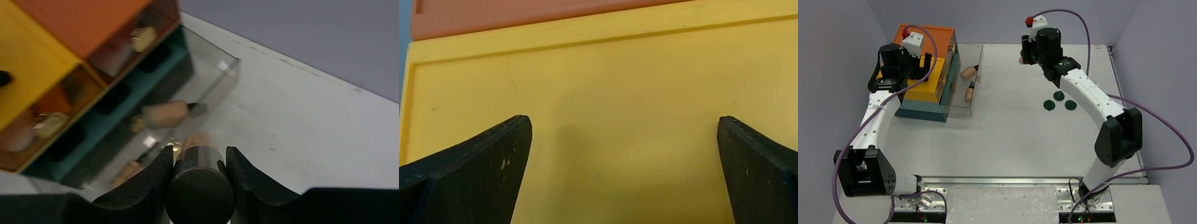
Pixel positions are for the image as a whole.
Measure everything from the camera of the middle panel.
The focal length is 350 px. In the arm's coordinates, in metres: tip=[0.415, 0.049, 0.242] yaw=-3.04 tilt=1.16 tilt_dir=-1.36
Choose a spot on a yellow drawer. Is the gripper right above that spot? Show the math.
Yellow drawer: at (618, 72)
Where the gripper would land: (633, 128)
Gap right in the image ≈ -0.007 m
Gap up in the image ≈ 0.029 m
Image right, in the arm's axes = (cos(yaw), sin(yaw)) = (cos(-3.04), sin(-3.04)) = (-0.995, -0.101)
Image up, in the arm's axes = (-sin(yaw), cos(yaw)) = (0.101, -0.995)
Move = gap right × image right + gap up × image up = -0.007 × (-0.995, -0.101) + 0.029 × (0.101, -0.995) = (0.010, -0.028) m
Goal = tip + move = (0.415, 0.049) + (0.010, -0.028) = (0.425, 0.021) m
Distance to move = √(0.010² + (-0.028)²) = 0.030 m
Lined up (within 0.02 m)? 0.030 ≥ 0.02, so no
